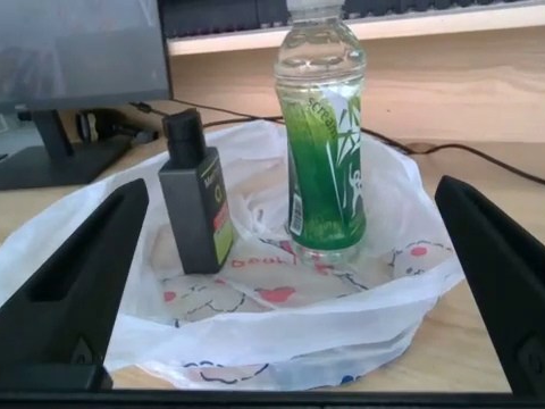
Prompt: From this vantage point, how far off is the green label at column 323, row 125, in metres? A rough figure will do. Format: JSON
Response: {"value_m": 0.27}

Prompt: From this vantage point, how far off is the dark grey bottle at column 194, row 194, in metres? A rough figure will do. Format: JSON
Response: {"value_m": 0.30}

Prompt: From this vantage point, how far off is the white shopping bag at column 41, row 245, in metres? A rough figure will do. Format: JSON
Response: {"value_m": 0.27}

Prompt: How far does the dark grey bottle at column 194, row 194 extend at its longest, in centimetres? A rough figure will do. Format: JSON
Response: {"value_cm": 14}

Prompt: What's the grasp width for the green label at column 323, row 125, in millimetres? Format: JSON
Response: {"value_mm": 58}

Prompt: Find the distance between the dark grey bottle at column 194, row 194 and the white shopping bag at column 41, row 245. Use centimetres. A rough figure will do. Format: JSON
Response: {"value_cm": 12}

